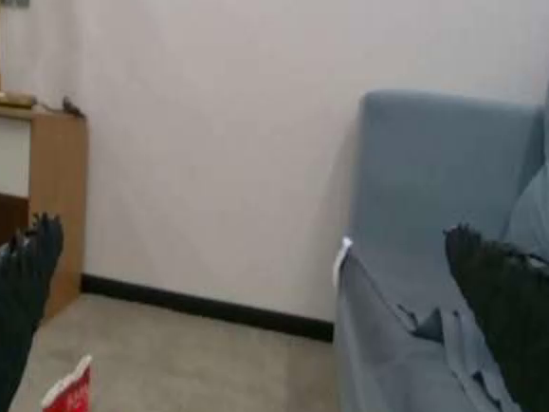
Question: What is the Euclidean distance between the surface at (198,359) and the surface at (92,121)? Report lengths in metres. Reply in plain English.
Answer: The direct distance between the surface at (198,359) and the surface at (92,121) works out to 0.682 metres.

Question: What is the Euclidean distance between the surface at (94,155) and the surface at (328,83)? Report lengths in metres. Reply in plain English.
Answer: The direct distance between the surface at (94,155) and the surface at (328,83) works out to 0.754 metres.

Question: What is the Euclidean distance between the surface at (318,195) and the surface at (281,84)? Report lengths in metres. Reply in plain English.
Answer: The direct distance between the surface at (318,195) and the surface at (281,84) works out to 0.274 metres.

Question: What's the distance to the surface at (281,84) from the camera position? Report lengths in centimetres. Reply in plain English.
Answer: The z-distance from the camera to the surface at (281,84) is 141.2 centimetres.

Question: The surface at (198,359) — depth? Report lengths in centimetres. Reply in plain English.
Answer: The depth of the surface at (198,359) is 121.7 centimetres.

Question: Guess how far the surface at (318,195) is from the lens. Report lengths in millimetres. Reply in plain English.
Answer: The distance between the lens and the surface at (318,195) is 1433 millimetres.

